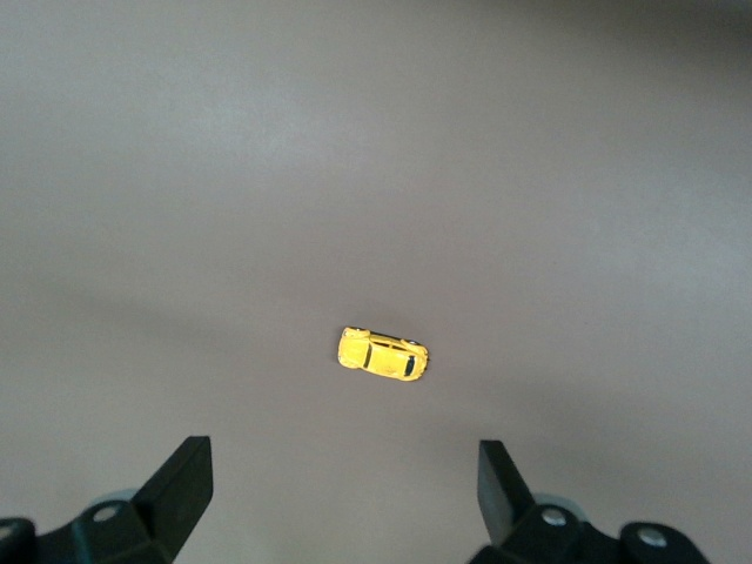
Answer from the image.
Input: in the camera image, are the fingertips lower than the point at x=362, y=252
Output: Yes.
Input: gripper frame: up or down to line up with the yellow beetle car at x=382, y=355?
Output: It's down in the gripper's frame.
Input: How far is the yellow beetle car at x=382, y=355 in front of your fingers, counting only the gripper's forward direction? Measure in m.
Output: Estimated 0.352 m.
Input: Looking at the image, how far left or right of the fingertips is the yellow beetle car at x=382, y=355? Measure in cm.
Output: 1.8 cm to the right, more or less.
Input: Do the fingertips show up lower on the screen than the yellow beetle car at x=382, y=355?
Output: Yes.
